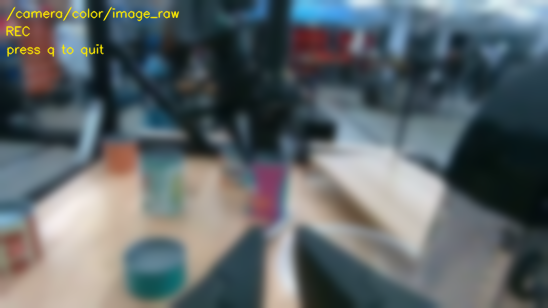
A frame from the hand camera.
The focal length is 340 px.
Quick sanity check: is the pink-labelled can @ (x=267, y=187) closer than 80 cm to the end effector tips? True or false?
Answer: true
